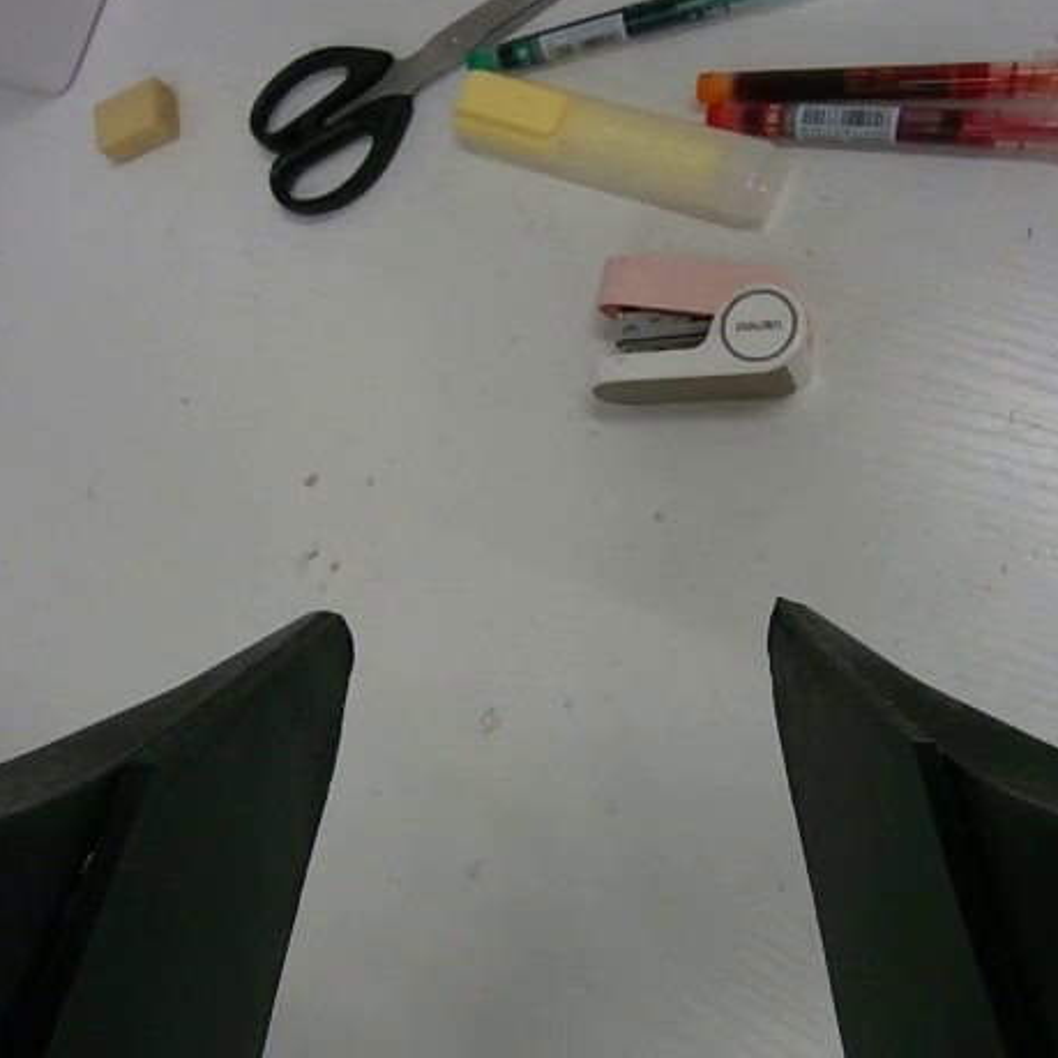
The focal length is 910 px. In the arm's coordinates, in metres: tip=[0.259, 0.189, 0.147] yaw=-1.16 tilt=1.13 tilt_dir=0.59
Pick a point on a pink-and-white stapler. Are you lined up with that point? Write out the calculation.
Pink-and-white stapler: at (701, 344)
Spot straight below the gripper: (725, 666)
Offset right in the image ≈ 0.002 m
Offset up in the image ≈ 0.088 m
Image right, in the arm's axes = (cos(yaw), sin(yaw)) = (cos(-1.16), sin(-1.16)) = (0.399, -0.917)
Image up, in the arm's axes = (-sin(yaw), cos(yaw)) = (0.917, 0.399)
Move = offset right · image right + offset up · image up = 0.002 · (0.399, -0.917) + 0.088 · (0.917, 0.399) = (0.081, 0.033) m
Goal = tip + move = (0.259, 0.189) + (0.081, 0.033) = (0.340, 0.222) m
Length of the move = √(0.081² + 0.033²) = 0.087 m
Lined up (within 0.02 m)? 0.087 ≥ 0.02, so no
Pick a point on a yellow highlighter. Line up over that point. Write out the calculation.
Yellow highlighter: at (609, 148)
Spot straight below the gripper: (725, 666)
Offset right in the image ≈ -0.026 m
Offset up in the image ≈ 0.162 m
Image right, in the arm's axes = (cos(yaw), sin(yaw)) = (cos(-1.16), sin(-1.16)) = (0.399, -0.917)
Image up, in the arm's axes = (-sin(yaw), cos(yaw)) = (0.917, 0.399)
Move = offset right · image right + offset up · image up = -0.026 · (0.399, -0.917) + 0.162 · (0.917, 0.399) = (0.138, 0.088) m
Goal = tip + move = (0.259, 0.189) + (0.138, 0.088) = (0.397, 0.277) m
Length of the move = √(0.138² + 0.088²) = 0.164 m
Lined up to begin with (within 0.02 m)? 0.164 ≥ 0.02, so no
